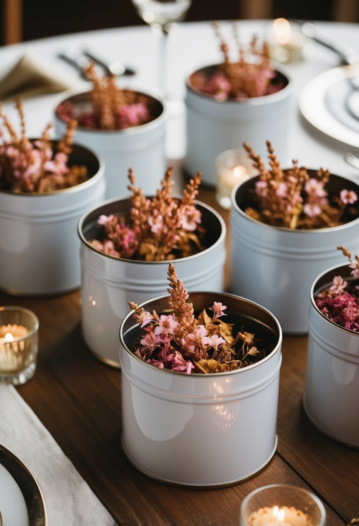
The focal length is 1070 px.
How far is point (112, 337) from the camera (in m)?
0.901
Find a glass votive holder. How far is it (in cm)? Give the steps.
Position in the image: (231, 173)
Edge pixels: (220, 205), (240, 148)
Size in pixels = sqrt((240 - 220)^2 + (205 - 148)^2) = 60 px
Actual size: about 6.5 cm
Distance from the camera = focal length * actual size / size in pixels = 1070 * 6.5 / 60 = 115.9 cm
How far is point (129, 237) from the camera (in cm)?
90.6
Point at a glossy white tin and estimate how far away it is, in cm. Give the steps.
Position in the image: (202, 408)
Edge pixels: (160, 480), (257, 305)
Size in pixels = sqrt((257 - 160)^2 + (480 - 305)^2) = 200 px
Actual size: about 14.1 cm
Distance from the camera = focal length * actual size / size in pixels = 1070 * 14.1 / 200 = 75.4 cm
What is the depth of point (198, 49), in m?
1.511
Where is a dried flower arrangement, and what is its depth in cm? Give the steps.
Position in the image: (193, 336)
Edge pixels: (134, 316), (264, 357)
Size in pixels = sqrt((264 - 134)^2 + (357 - 316)^2) = 136 px
Actual size: about 9.6 cm
Distance from the camera = focal length * actual size / size in pixels = 1070 * 9.6 / 136 = 75.5 cm
